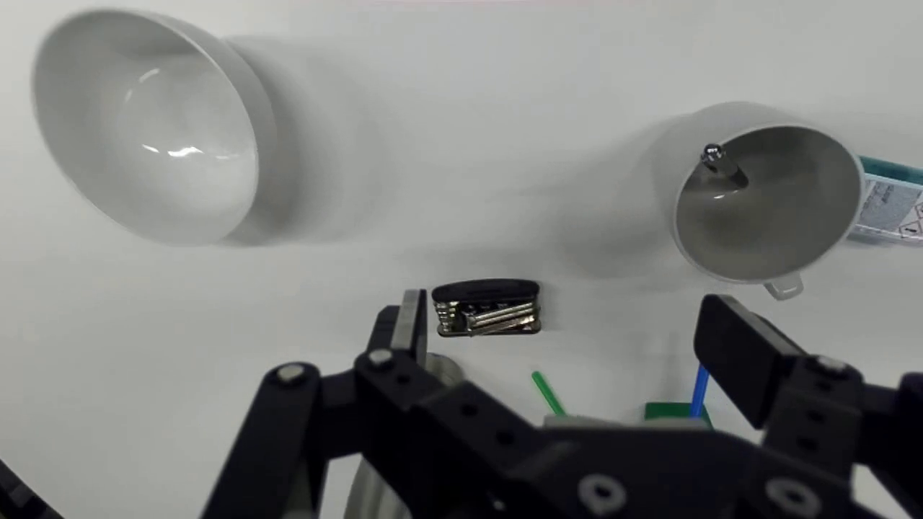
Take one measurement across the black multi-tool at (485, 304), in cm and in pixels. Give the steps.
Physical size ≈ 4.6 cm
Endpoints: (485, 278), (487, 335)
Apparent size = √((487 − 485)² + (335 − 278)²) = 57 px
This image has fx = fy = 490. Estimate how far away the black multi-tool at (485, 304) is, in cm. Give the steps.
Depth = focal length × physical size / apparent size = 490 × 4.6 / 57 = 39.5 cm
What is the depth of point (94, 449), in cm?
63.2
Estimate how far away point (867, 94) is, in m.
0.311
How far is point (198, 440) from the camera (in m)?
0.586
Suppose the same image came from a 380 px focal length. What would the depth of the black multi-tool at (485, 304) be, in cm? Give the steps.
Depth = focal length × physical size / apparent size = 380 × 4.6 / 57 = 30.7 cm
